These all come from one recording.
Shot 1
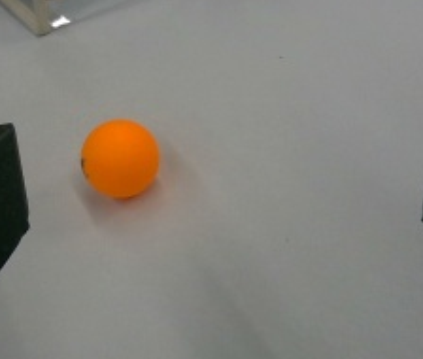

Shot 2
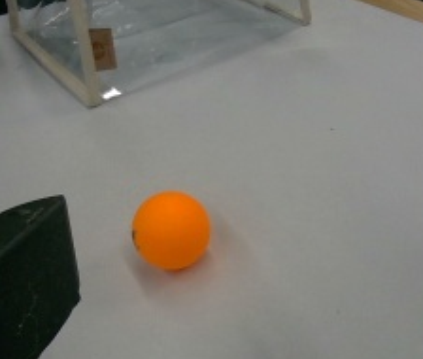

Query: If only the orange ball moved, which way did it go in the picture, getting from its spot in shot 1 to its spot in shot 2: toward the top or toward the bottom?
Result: toward the bottom
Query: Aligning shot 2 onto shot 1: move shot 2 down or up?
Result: up
